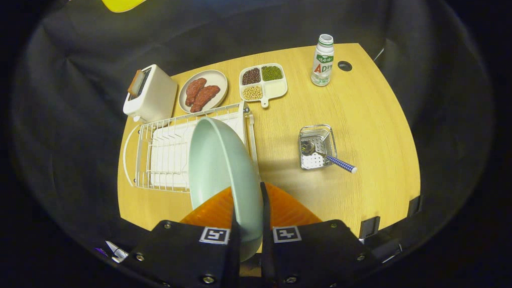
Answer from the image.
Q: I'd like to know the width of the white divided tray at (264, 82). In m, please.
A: Approximately 0.159 m.
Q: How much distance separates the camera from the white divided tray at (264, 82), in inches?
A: About 20.9 in.
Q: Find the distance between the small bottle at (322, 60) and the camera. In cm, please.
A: Its depth is about 38.1 cm.
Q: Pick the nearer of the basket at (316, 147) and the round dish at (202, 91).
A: The closer one is the basket.
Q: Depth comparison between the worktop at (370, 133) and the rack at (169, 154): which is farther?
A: the rack
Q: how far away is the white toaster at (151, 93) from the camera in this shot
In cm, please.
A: Approximately 47.8 cm.
